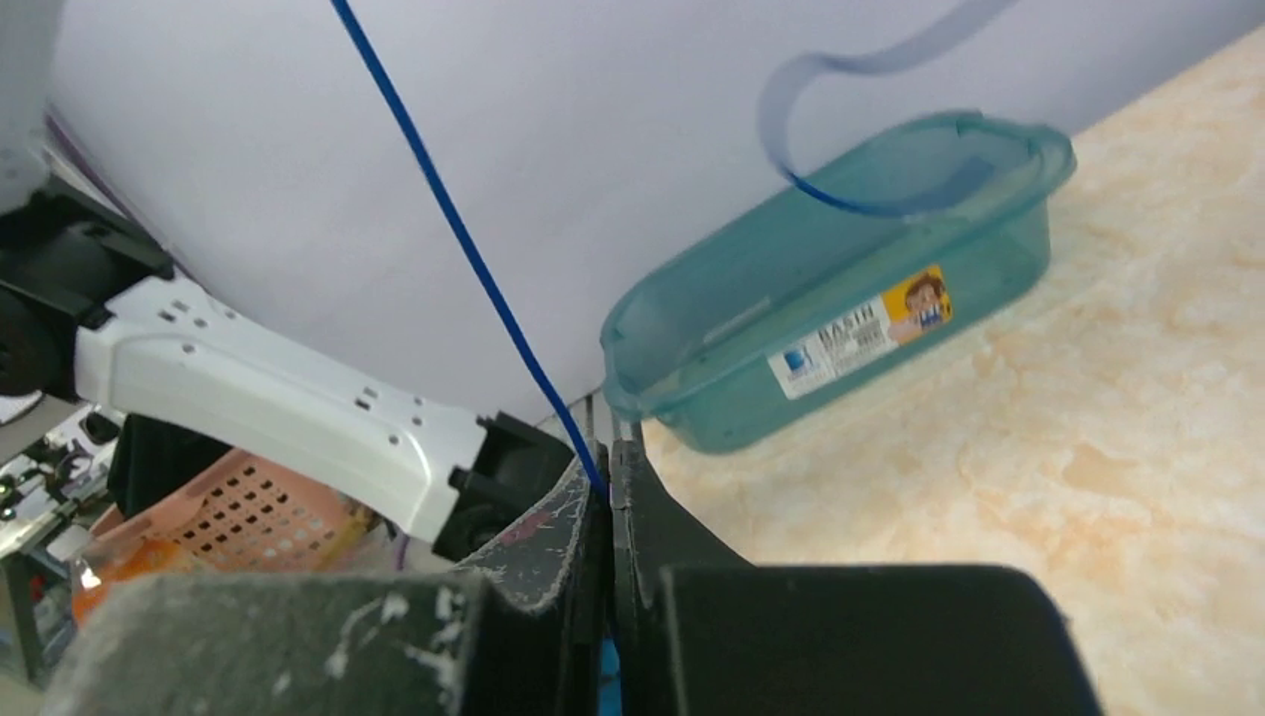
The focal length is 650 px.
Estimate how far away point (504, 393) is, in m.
0.705
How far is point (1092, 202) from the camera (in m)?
0.486
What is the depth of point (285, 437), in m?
0.337
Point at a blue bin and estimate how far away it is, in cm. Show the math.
Location: (766, 354)
Endpoints: (614, 409), (1069, 145)
Apparent size = sqrt((1069 - 614)**2 + (409 - 145)**2) = 526 px
Actual size ~ 34.6 cm
Distance from the camera = focal length * actual size / apparent size = 650 * 34.6 / 526 = 42.8 cm
